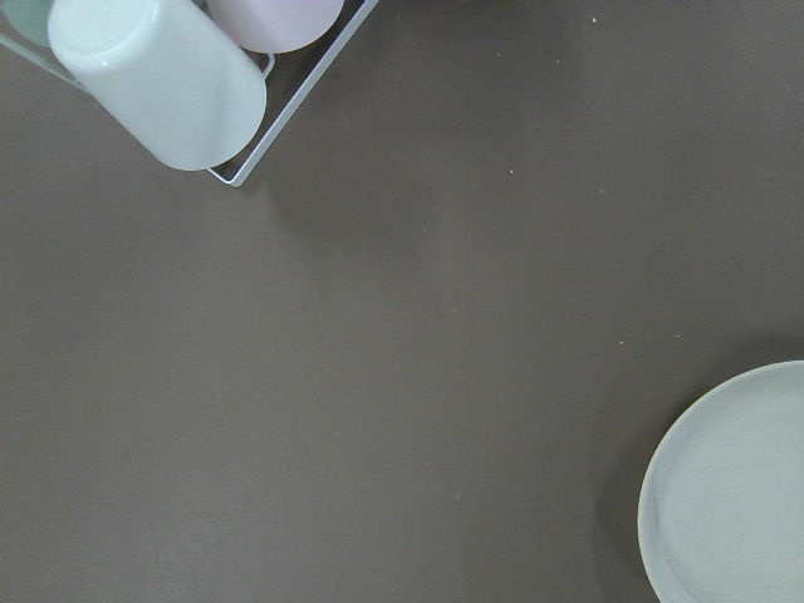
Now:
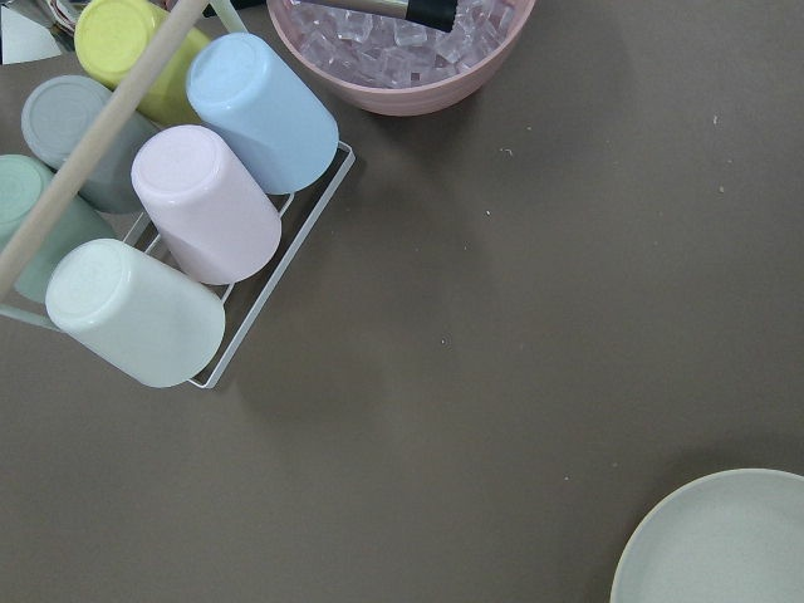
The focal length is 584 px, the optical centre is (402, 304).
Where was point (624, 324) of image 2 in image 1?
[728, 182]
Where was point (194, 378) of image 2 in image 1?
[218, 169]
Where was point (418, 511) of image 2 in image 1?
[454, 353]
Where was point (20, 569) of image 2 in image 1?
[20, 351]
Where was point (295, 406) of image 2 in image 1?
[331, 221]
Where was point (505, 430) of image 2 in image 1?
[564, 281]
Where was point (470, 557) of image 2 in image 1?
[501, 406]
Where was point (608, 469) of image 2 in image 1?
[670, 339]
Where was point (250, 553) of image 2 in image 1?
[267, 369]
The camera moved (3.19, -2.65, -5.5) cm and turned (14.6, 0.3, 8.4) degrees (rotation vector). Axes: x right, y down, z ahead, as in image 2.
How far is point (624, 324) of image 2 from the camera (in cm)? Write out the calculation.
Match in image 1: (728, 182)
Lens distortion: small
With the camera's turn undone = (728, 182) rotated by (-14.6, -0.3, -8.4) degrees = (705, 288)
Disparity in x = 705 − 624 = 81 px
Pixels from centre = 705 − 402 = 303 px
Depth = (focal length × move right − pixels from centre × move ahead) / disparity = (584 × 3.19 − 303 × (-5.5)) / 81 = (1862.96 − (-1666.5)) / 81 = 3529.46 / 81 = 43.6 cm
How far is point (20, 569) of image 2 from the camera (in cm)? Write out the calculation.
Match in image 1: (20, 351)
Lens distortion: small
With the camera's turn undone = (20, 351) rotated by (-14.6, -0.3, -8.4) degrees = (12, 569)
Disparity in x = 12 − 20 = -8 px, too small to triangulate
Estimated depth ≈ 44.5 cm
